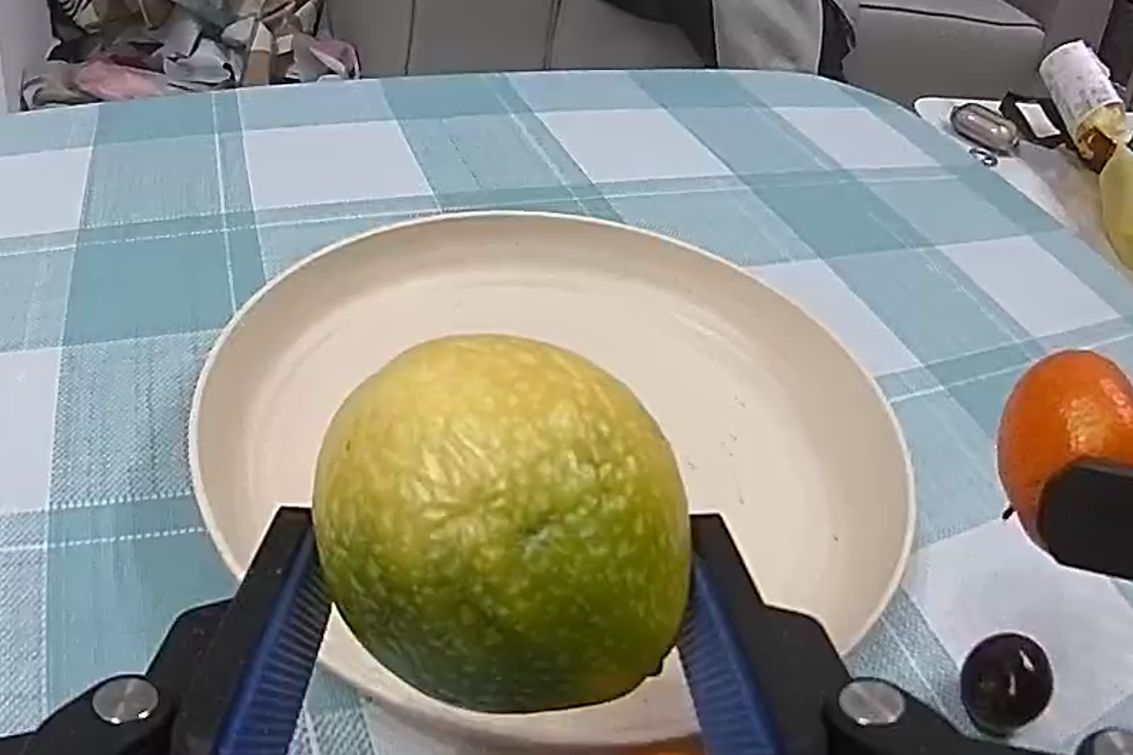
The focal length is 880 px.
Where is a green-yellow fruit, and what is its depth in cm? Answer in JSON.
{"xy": [502, 506], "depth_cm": 9.2}
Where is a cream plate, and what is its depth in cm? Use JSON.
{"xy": [788, 442], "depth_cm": 26.2}
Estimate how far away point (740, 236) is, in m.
0.37
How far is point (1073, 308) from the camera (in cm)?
35.5
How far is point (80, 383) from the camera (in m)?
0.26
